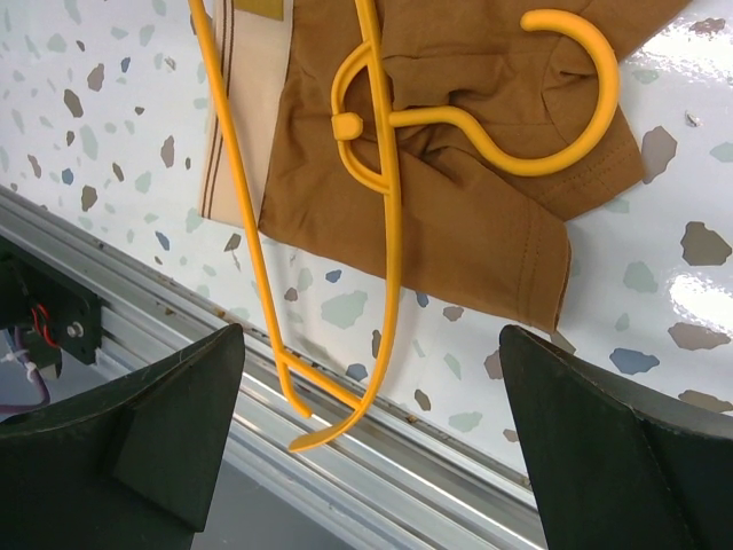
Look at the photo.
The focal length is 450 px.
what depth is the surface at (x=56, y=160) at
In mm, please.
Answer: 342
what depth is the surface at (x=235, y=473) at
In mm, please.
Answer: 353
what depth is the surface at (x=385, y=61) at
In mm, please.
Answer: 168
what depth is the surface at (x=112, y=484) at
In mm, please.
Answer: 75
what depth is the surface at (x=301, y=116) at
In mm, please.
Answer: 223
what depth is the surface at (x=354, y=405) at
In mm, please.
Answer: 267
